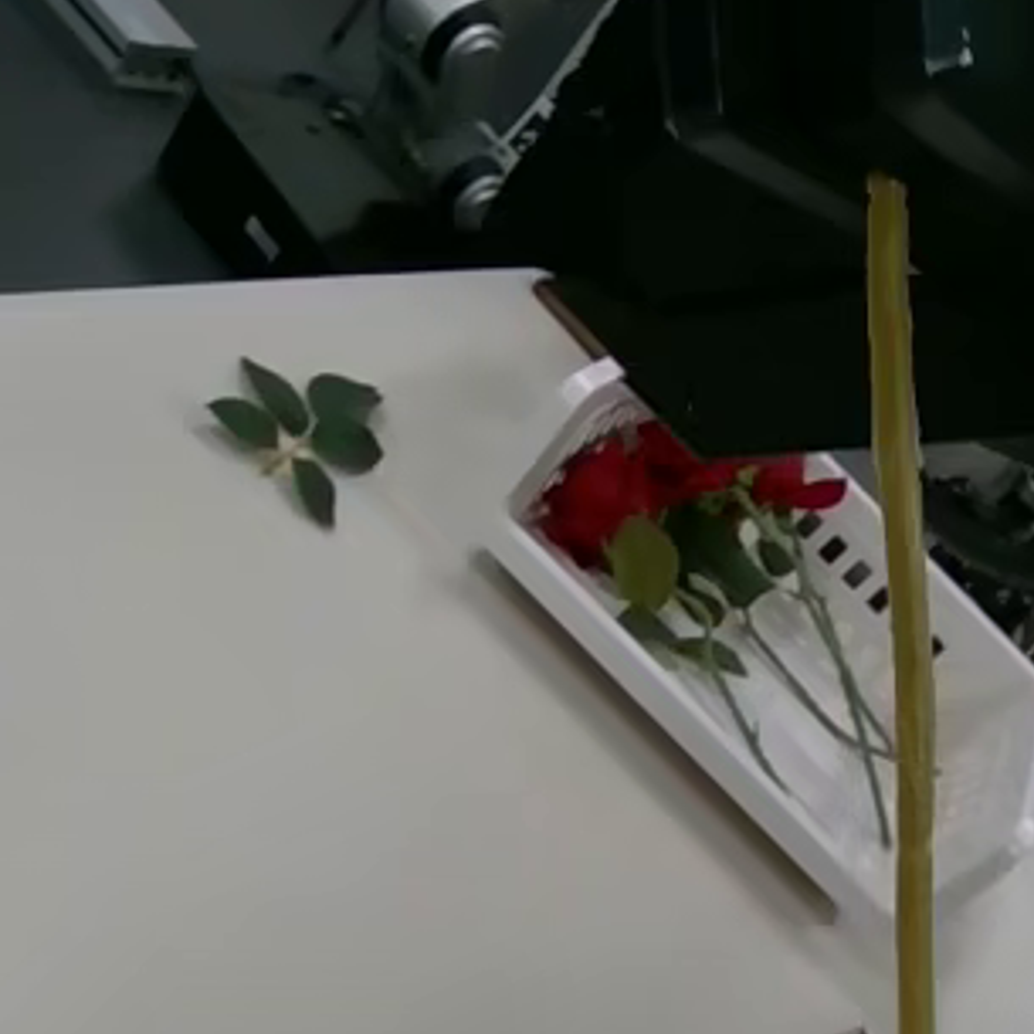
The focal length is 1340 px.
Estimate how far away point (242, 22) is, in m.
2.941
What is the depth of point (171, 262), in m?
2.193
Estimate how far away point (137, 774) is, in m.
0.535
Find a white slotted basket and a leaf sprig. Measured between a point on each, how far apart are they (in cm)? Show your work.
White slotted basket: pixel (995, 727), depth ≈ 91.5 cm
Leaf sprig: pixel (289, 432), depth ≈ 74.1 cm
Difference in the image plane ≈ 48.0 cm
Depth difference = 91.5 − 74.1 = 17.4 cm
Distance = √(difference in the image plane² + depth difference²) = √(48.0² + 17.4²) = 51.1 cm
